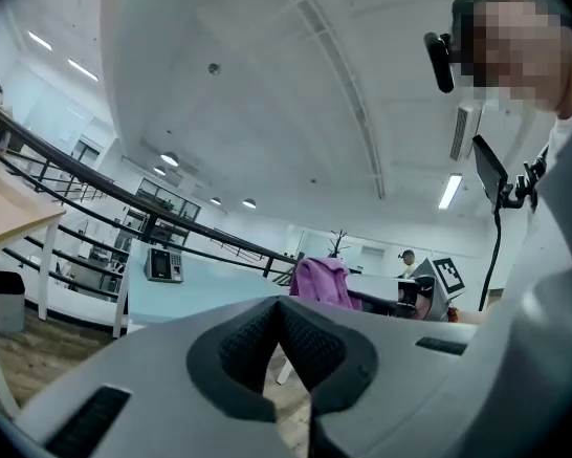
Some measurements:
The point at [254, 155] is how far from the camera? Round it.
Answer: approx. 14 ft
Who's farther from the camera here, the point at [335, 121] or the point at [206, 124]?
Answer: the point at [206, 124]
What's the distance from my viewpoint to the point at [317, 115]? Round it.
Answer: approx. 8 ft
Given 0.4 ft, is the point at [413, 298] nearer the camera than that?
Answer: nope
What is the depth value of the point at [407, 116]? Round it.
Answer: approx. 6 ft
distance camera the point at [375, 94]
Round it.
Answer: approx. 5 ft
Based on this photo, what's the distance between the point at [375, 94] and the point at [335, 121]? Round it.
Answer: approx. 3 ft
